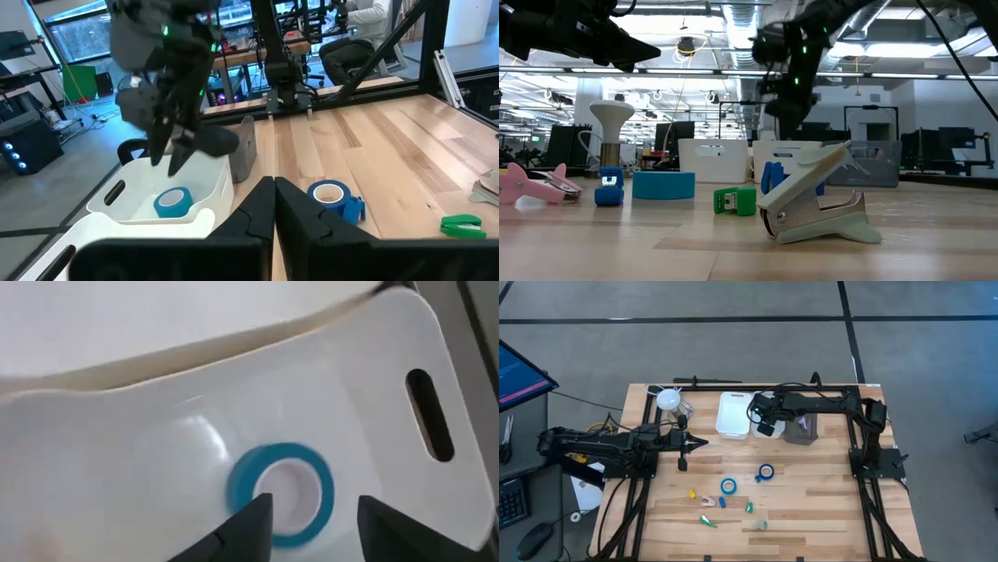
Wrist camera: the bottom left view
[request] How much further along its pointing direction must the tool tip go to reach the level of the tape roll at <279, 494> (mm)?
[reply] 63 mm.
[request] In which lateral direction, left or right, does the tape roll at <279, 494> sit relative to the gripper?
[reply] Left.
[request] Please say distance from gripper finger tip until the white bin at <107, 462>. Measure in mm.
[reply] 122 mm.
